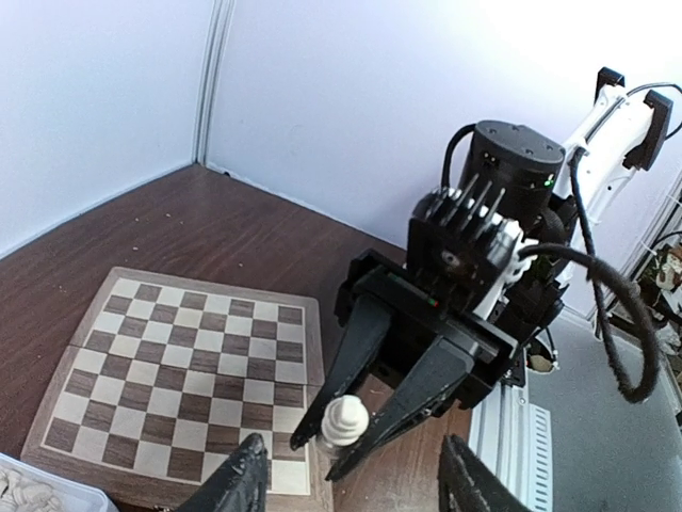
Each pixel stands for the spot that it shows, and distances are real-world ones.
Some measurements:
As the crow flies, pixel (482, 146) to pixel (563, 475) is 16.8 inches.
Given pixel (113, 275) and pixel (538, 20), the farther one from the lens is pixel (538, 20).
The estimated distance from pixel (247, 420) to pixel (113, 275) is 10.5 inches.
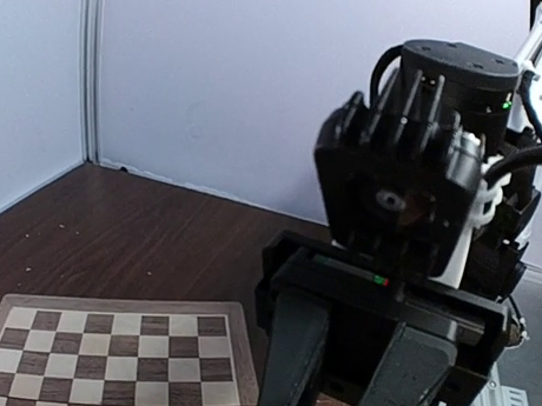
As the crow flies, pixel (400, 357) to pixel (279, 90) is 23.9 inches.
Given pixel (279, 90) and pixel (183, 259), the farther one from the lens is pixel (279, 90).
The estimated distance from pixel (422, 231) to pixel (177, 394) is 12.1 inches.
